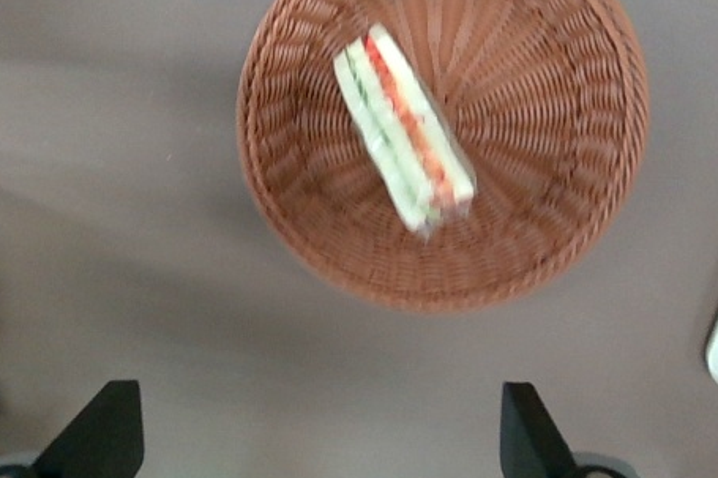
Operator: To be placed on the basket at <557, 14>, does the sandwich have to go down or up in the frame?
Robot: up
Operator: Which direction, right or left, would a robot push the sandwich to get it to the basket at <557, 14>?
Robot: right
Operator: Moving forward 100 mm, would the gripper's fingertips go farther than the sandwich? Yes or no?
Robot: no
